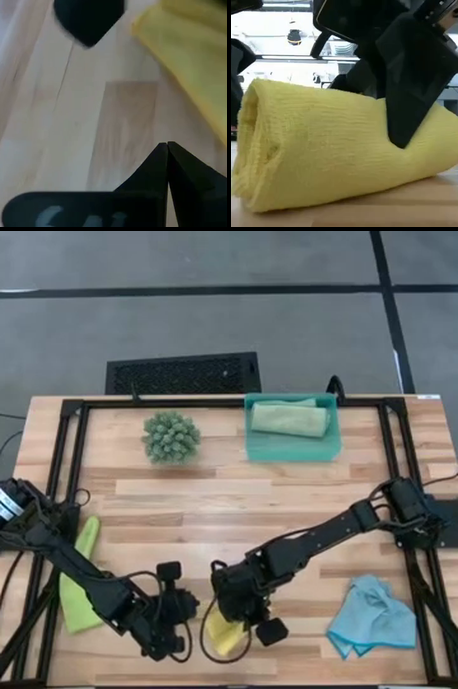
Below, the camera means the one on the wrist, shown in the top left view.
The point at (x=91, y=126) lies at roughly 17.1 centimeters from the camera.
Of the point at (x=21, y=130) and the point at (x=134, y=164), the camera is closer to the point at (x=134, y=164).
Along the camera's viewing axis, the point at (x=38, y=105) is 19.6 centimeters out.
In this image, the depth of the point at (x=68, y=39) is roughly 21.8 centimeters.
The point at (x=205, y=71) is at a depth of 14.6 centimeters.
Between the point at (x=38, y=105) and the point at (x=91, y=126), the distance is 5.8 centimeters.
